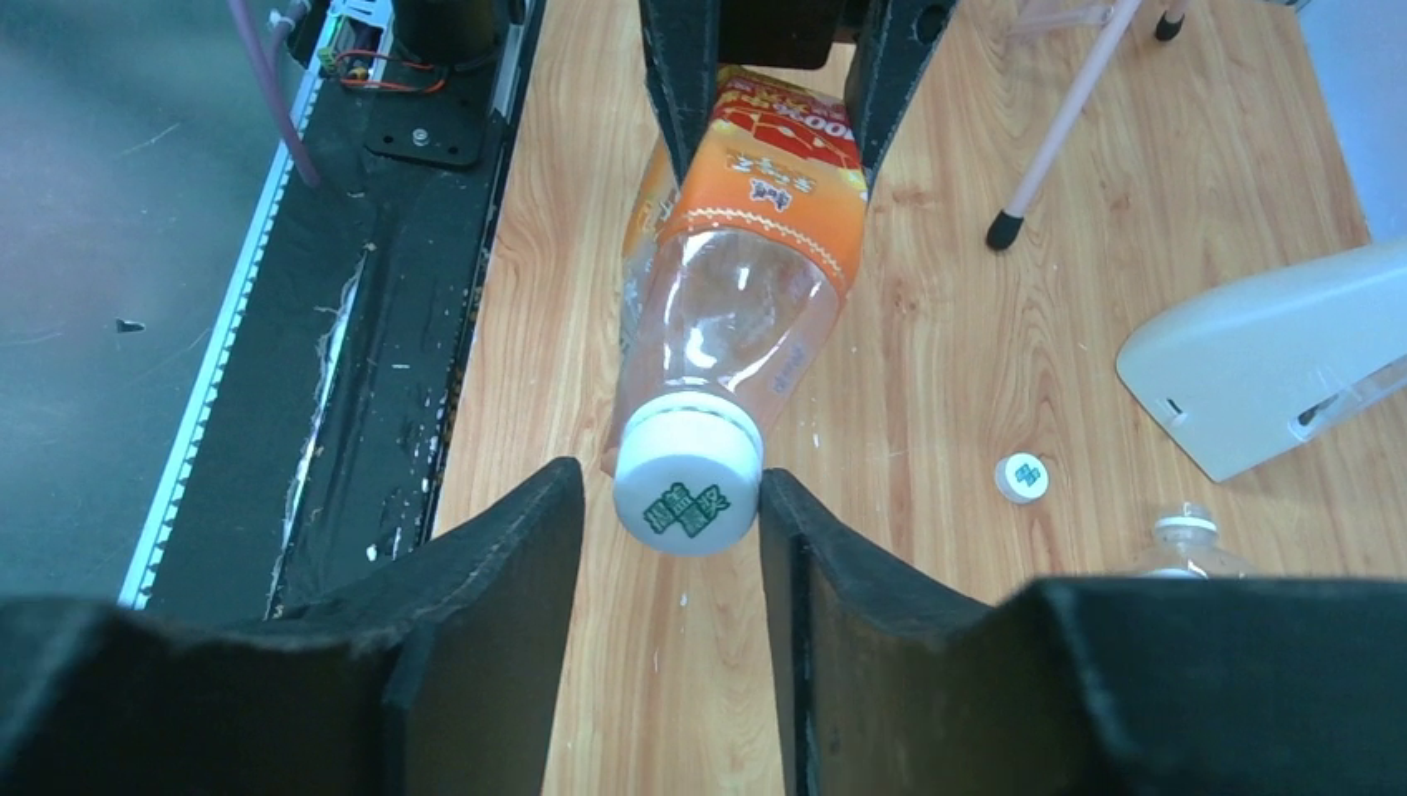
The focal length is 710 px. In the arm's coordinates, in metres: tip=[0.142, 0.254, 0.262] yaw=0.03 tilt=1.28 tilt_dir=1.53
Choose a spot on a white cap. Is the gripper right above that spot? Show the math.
White cap: pixel (691, 440)
Spot straight below the gripper: (667, 479)
Gap right in the image ≈ 0.001 m
Gap up in the image ≈ 0.004 m
Image right, in the arm's axes = (cos(yaw), sin(yaw)) = (cos(0.03), sin(0.03)) = (1.000, 0.030)
Image up, in the arm's axes = (-sin(yaw), cos(yaw)) = (-0.030, 1.000)
Move = gap right × image right + gap up × image up = 0.001 × (1.000, 0.030) + 0.004 × (-0.030, 1.000) = (0.001, 0.004) m
New position = tip + move = (0.142, 0.254) + (0.001, 0.004) = (0.143, 0.258) m
Distance to move = √(0.001² + 0.004²) = 0.004 m
Lined up (within 0.02 m)? 0.004 < 0.02, so yes
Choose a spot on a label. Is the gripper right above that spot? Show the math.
Label: pixel (774, 183)
Spot straight below the gripper: (667, 479)
Gap right in the image ≈ 0.022 m
Gap up in the image ≈ 0.071 m
Image right, in the arm's axes = (cos(yaw), sin(yaw)) = (cos(0.03), sin(0.03)) = (1.000, 0.030)
Image up, in the arm's axes = (-sin(yaw), cos(yaw)) = (-0.030, 1.000)
Move = gap right × image right + gap up × image up = 0.022 × (1.000, 0.030) + 0.071 × (-0.030, 1.000) = (0.020, 0.072) m
New position = tip + move = (0.142, 0.254) + (0.020, 0.072) = (0.162, 0.326) m
Distance to move = √(0.020² + 0.072²) = 0.075 m
Lined up (within 0.02 m)? 0.075 ≥ 0.02, so no
